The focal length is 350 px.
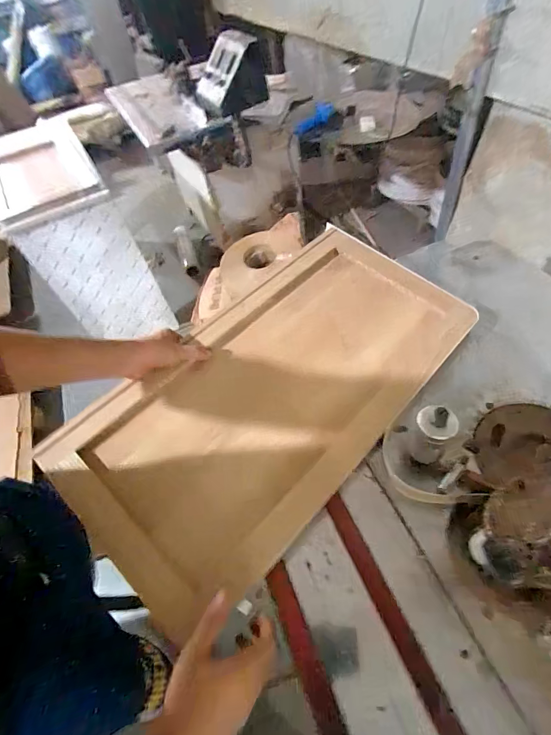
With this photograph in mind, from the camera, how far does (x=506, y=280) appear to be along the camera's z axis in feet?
2.575

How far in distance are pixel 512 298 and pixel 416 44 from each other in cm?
114.3

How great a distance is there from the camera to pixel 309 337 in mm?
699

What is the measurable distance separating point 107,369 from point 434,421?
49.7cm

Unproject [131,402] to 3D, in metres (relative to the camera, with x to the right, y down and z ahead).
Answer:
(-0.240, 0.063, 0.614)

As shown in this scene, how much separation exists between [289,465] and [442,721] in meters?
0.347

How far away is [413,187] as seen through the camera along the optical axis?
7.956 ft

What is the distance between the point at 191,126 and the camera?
68.32 inches

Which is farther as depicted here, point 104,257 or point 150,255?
point 150,255

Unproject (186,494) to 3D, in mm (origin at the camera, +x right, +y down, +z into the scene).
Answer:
(-132, 196, 538)

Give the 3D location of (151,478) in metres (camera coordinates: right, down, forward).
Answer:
(-0.189, 0.175, 0.553)

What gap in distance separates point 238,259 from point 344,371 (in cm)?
135.2

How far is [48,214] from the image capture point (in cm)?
139.2

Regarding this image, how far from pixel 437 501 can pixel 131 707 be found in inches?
19.27

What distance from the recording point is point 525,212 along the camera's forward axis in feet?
3.877

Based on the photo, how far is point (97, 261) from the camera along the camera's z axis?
1.599 meters

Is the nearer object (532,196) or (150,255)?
(532,196)

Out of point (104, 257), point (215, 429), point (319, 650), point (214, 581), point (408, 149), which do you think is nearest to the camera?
point (319, 650)

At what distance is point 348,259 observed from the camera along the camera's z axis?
0.793 metres

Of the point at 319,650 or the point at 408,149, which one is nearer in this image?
the point at 319,650

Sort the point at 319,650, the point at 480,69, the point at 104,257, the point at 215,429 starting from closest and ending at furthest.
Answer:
the point at 319,650, the point at 215,429, the point at 480,69, the point at 104,257

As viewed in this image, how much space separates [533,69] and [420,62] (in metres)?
0.472

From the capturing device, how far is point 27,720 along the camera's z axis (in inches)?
16.46
